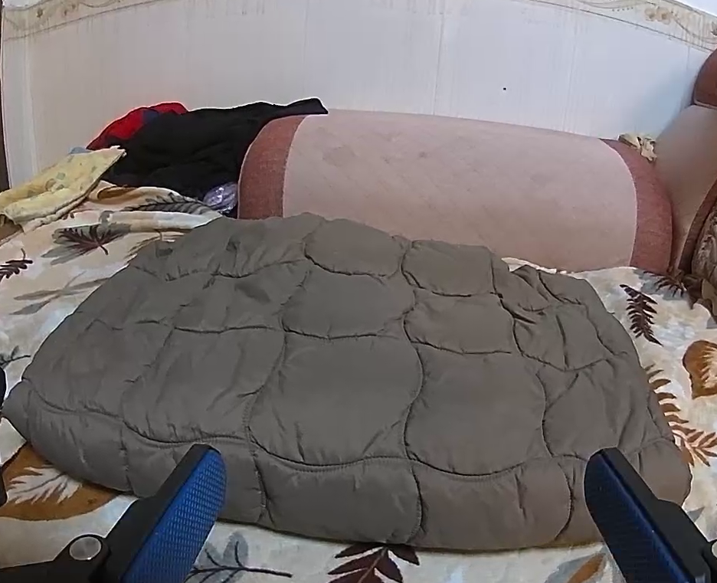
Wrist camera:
* **depth at the surface at (438,392):** 307 mm
* **less depth (the surface at (404,192) vs the surface at (302,530)):** the surface at (302,530)
* **the surface at (276,414) camera range:** 285 mm
* **the surface at (599,543) depth estimate:** 279 mm
* **viewer distance to the surface at (309,54):** 957 mm
* **the surface at (418,278) camera distance:** 433 mm
* **3D distance between the surface at (309,54) and the surface at (302,530):** 967 mm
